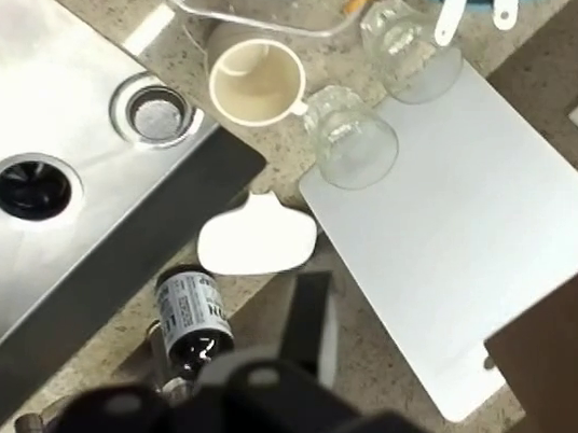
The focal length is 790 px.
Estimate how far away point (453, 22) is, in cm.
74.6
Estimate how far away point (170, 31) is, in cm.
78.2
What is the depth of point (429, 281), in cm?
78.6
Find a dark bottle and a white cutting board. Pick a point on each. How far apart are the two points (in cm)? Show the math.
Dark bottle: pixel (197, 333), depth ~ 85.9 cm
White cutting board: pixel (460, 239), depth ~ 78.4 cm
Gap in the image plane ~ 29.9 cm
Depth gap = 85.9 - 78.4 = 7.5 cm
Total distance = sqrt(gap in the image plane**2 + depth gap**2) = sqrt(29.9**2 + 7.5**2) = 30.8 cm
